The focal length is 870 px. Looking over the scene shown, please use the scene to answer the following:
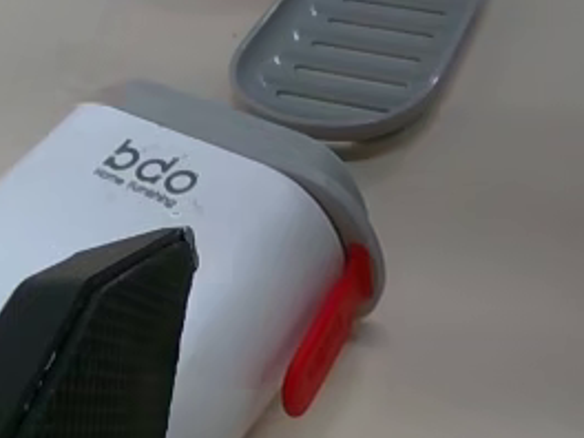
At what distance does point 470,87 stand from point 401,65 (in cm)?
1.9

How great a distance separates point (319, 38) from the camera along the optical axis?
23.5cm

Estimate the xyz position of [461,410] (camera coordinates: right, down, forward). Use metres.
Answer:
(0.031, 0.035, 0.158)

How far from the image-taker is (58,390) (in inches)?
2.72

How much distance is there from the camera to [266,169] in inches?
6.67

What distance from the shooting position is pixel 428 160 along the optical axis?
20.6 centimetres

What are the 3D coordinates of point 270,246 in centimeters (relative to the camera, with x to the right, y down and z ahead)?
(-0.3, 0.5, 15.6)

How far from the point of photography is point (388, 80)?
0.22 m

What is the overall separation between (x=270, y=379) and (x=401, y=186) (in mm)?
66

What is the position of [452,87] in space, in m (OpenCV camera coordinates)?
(0.042, -0.034, 0.224)

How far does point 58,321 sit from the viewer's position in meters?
0.07

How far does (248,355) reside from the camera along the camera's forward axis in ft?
0.49

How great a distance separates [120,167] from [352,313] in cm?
5.4

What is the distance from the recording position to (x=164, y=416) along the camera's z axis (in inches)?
3.71

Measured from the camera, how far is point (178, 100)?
19.1cm

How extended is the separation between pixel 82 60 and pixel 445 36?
0.330ft
